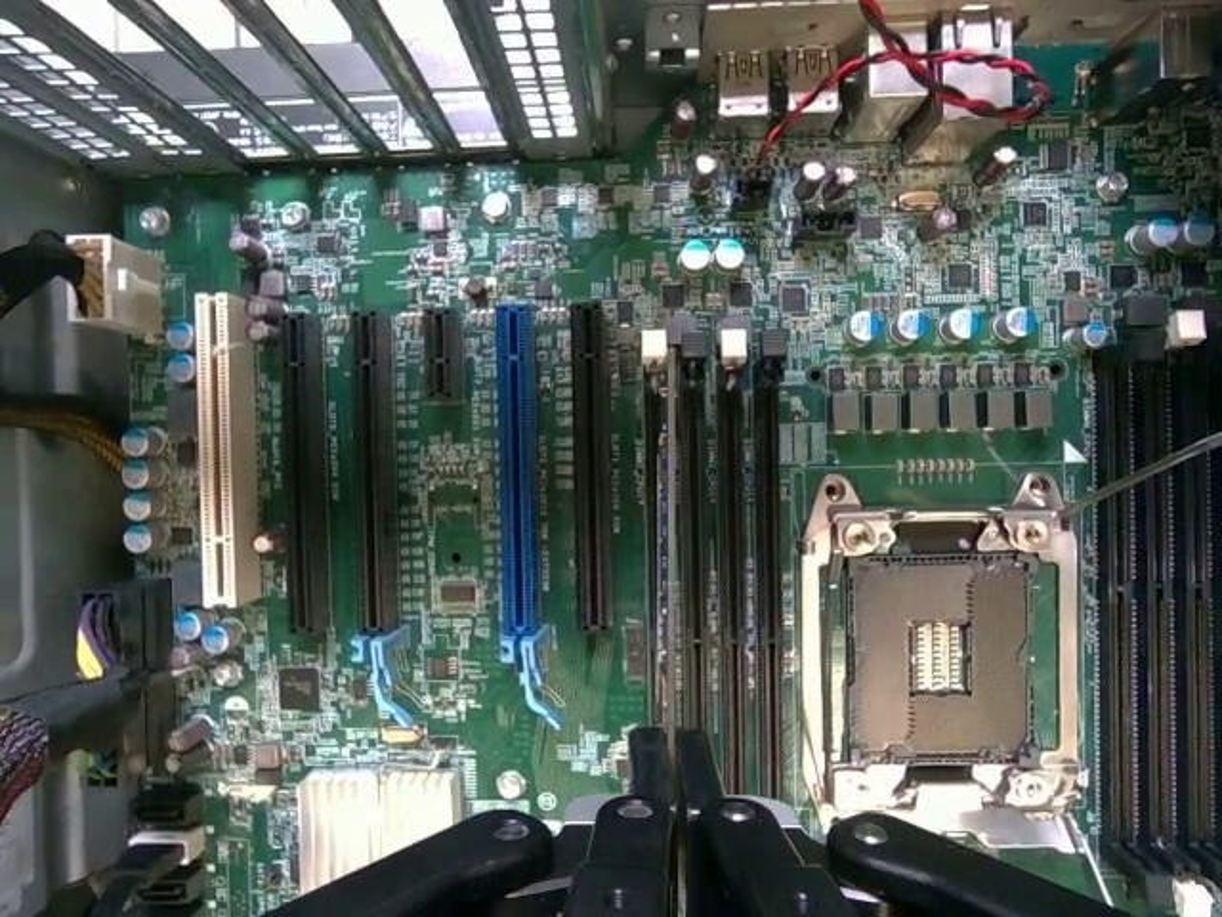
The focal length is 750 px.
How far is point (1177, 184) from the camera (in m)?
0.206
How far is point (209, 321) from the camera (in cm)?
20.3
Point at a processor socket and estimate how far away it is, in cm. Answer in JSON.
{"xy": [936, 652], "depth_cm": 21.0}
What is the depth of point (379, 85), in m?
0.172
